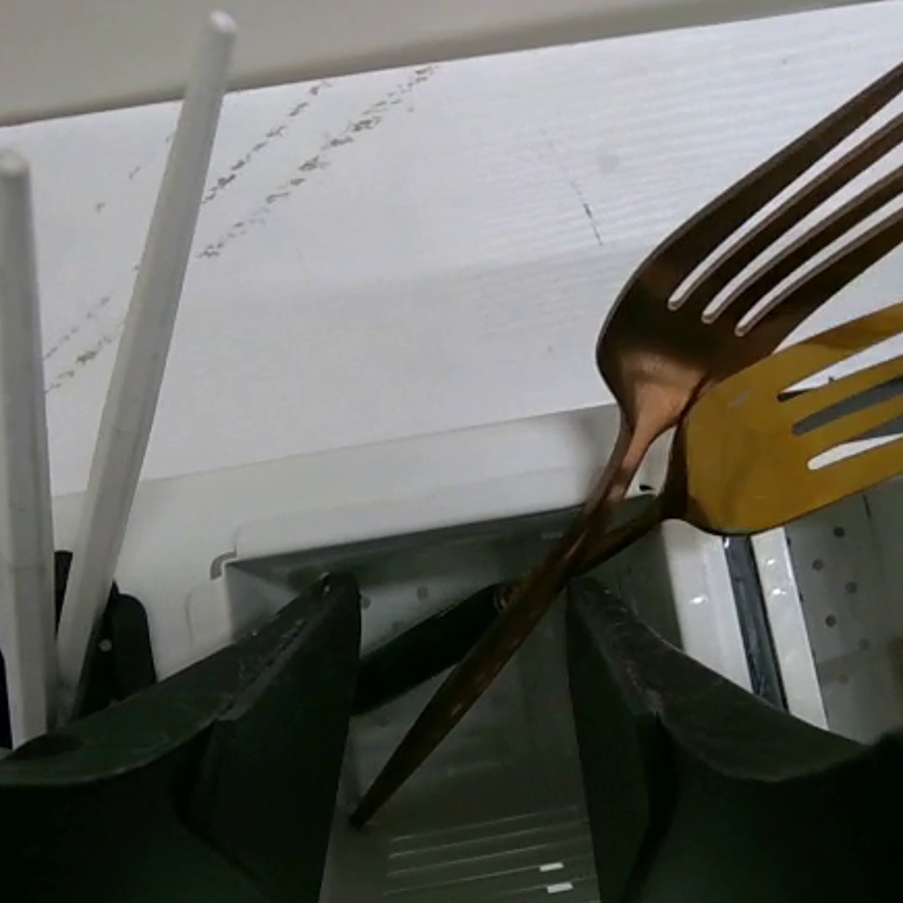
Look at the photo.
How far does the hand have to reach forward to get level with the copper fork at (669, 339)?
18 mm
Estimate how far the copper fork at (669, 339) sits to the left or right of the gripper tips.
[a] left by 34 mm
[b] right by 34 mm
[b]
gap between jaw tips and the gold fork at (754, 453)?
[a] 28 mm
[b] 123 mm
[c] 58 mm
[c]
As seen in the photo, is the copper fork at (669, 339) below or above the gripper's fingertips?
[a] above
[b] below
[a]
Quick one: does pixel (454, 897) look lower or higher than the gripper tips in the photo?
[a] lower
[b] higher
[a]
